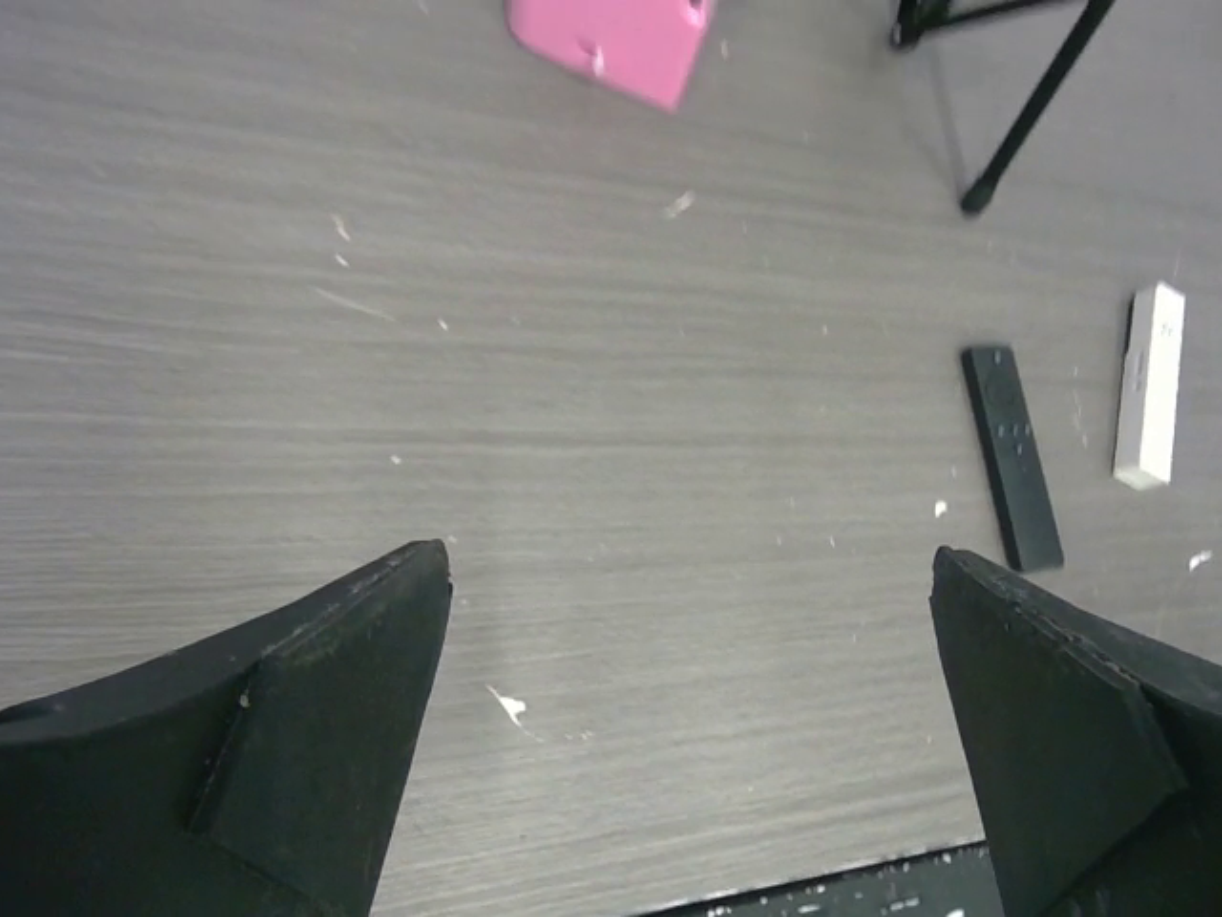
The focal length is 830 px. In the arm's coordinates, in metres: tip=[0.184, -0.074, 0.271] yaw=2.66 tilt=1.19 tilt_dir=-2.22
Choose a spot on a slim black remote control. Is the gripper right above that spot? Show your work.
Slim black remote control: at (1026, 516)
Where the gripper would land: (472, 644)
Offset right in the picture ~ 0.339 m
Offset up in the picture ~ 0.087 m
Picture right, in the arm's axes = (cos(yaw), sin(yaw)) = (cos(2.66), sin(2.66)) = (-0.886, 0.463)
Picture up, in the arm's axes = (-sin(yaw), cos(yaw)) = (-0.463, -0.886)
Move = offset right * picture right + offset up * picture up = 0.339 * (-0.886, 0.463) + 0.087 * (-0.463, -0.886) = (-0.341, 0.080) m
Target = tip + move = (0.184, -0.074) + (-0.341, 0.080) = (-0.157, 0.006) m
Length of the move = sqrt((-0.341)**2 + 0.080**2) = 0.350 m
Lined up (within 0.02 m)? 0.350 >= 0.02, so no
